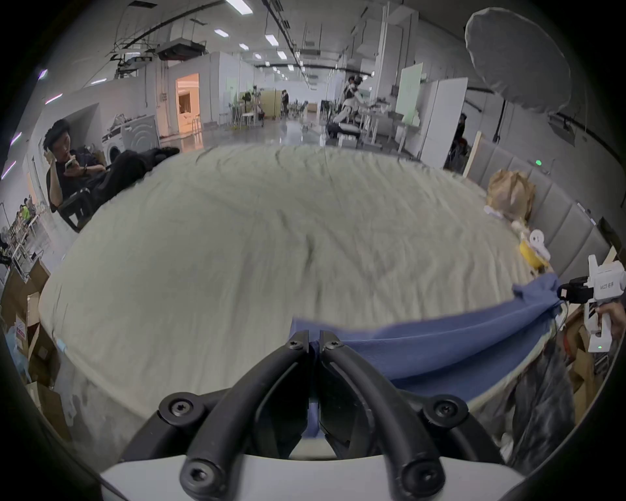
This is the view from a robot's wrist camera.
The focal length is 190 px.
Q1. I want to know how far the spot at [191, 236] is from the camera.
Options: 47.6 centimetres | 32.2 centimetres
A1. 32.2 centimetres

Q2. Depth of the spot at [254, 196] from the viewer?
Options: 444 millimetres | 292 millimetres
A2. 444 millimetres

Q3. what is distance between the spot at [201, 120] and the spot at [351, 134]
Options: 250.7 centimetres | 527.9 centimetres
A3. 527.9 centimetres

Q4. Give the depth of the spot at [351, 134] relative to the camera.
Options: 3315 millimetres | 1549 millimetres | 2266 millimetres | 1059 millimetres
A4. 3315 millimetres

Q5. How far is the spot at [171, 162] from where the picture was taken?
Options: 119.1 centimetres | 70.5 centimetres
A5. 70.5 centimetres

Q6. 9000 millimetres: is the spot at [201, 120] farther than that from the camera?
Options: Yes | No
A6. No

